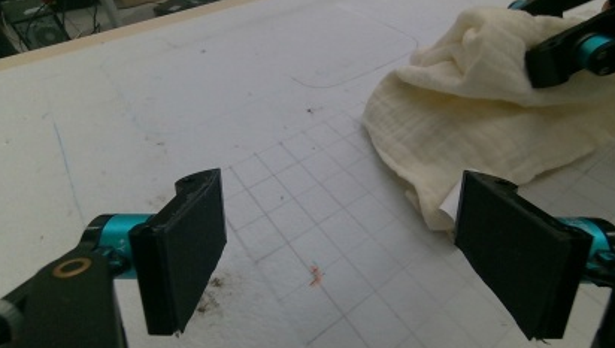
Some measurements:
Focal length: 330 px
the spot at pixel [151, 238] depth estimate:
67 mm.
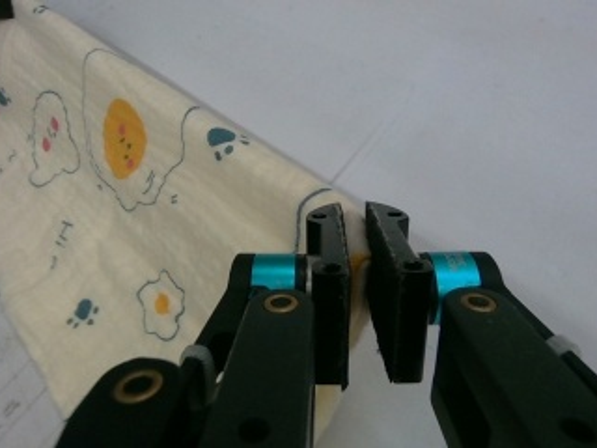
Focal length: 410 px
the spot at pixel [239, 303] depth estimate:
78 mm.
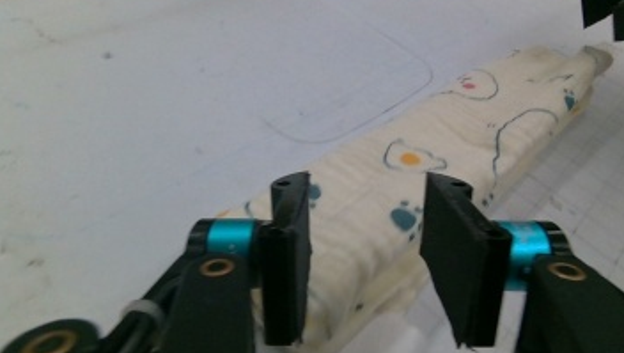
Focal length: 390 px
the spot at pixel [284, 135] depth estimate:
220 mm.
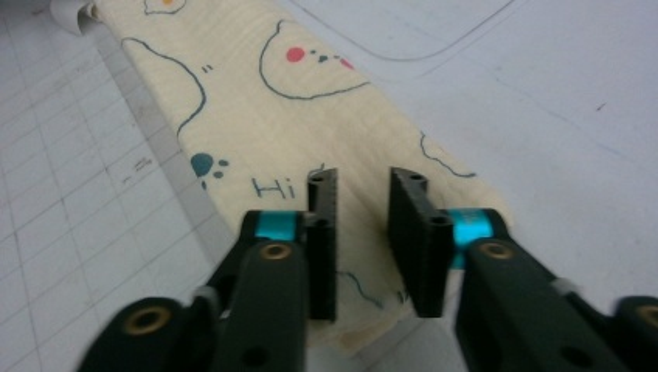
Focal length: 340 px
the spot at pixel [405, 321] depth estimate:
100 mm.
